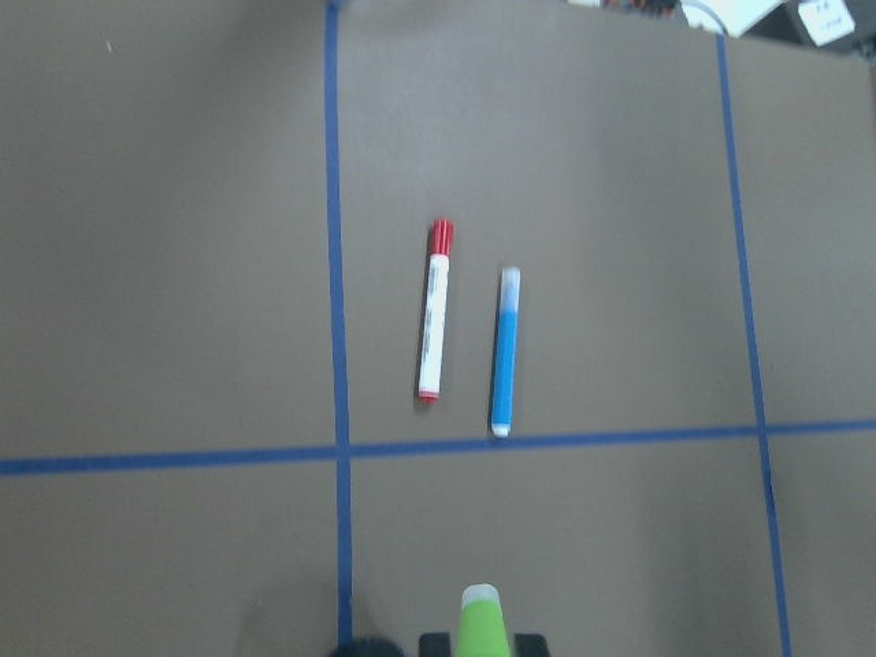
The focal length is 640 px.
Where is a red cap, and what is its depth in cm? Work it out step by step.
Pixel: (442, 232)
Endpoints: (441, 253), (444, 218)
Size in the image = √((444 - 441)² + (253 - 218)²) = 35 px
True size ≈ 3.0 cm
Distance = focal length · true size / size in the image = 640 · 3.0 / 35 = 54.9 cm
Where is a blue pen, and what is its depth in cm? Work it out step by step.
Pixel: (509, 297)
Endpoints: (500, 437), (511, 267)
Size in the image = √((511 - 500)² + (437 - 267)²) = 170 px
True size ≈ 14.0 cm
Distance = focal length · true size / size in the image = 640 · 14.0 / 170 = 52.7 cm
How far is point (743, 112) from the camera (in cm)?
65.8
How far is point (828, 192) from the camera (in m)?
0.679
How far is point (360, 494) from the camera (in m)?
0.466
